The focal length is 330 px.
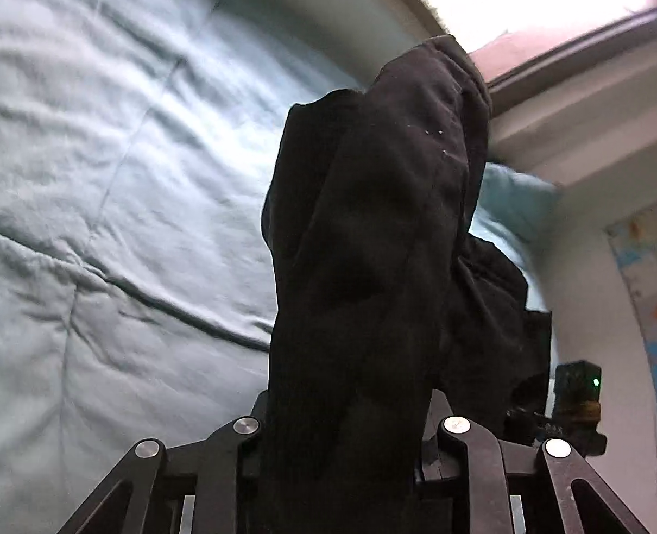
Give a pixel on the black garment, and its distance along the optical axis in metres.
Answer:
[378, 239], 0.083 metres

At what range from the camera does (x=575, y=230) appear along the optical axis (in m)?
0.891

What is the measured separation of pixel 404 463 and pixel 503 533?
0.100 ft

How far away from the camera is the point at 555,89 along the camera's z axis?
798 mm

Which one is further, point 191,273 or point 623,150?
point 623,150

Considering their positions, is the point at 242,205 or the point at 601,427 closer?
the point at 242,205

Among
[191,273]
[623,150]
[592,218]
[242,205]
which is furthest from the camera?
[592,218]

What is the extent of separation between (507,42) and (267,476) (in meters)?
1.256

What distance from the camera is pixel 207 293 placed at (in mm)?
306

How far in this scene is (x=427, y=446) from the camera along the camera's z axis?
0.072 meters

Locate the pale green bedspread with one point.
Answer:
(63, 184)

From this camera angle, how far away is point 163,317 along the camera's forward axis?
0.857 feet

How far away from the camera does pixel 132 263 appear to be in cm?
25.3

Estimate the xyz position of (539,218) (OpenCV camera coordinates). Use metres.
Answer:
(0.640, -0.150, 0.867)

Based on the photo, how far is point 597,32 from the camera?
0.598 metres

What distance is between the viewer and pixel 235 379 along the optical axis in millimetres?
292

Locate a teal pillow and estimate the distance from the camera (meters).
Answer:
(513,195), 0.862 meters

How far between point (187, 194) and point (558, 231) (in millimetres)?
1105

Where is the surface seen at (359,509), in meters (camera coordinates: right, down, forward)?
(0.006, 0.055, 0.062)

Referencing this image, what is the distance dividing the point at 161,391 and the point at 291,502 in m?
0.219

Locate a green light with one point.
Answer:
(597, 382)
